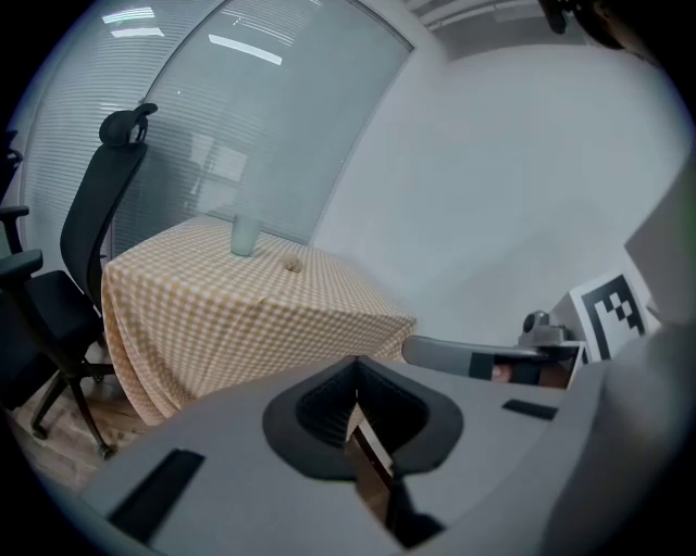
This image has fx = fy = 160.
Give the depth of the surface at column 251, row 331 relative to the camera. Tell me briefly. Estimated at 28.5 cm.
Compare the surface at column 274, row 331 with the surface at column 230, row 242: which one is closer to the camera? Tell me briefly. The surface at column 274, row 331 is nearer.
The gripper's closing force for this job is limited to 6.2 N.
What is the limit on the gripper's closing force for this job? 6.2 N.
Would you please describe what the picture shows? The picture shows a wide-angle view past a grey gripper towards a table with a checked cloth, on which stand a pale cup and a small tan object, with a black office chair and a glass partition nearby.
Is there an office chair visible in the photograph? Yes, there is.
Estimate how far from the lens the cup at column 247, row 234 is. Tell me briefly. The cup at column 247, row 234 sits about 36.6 cm away.
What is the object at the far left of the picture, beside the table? It is a black office chair with a headrest.
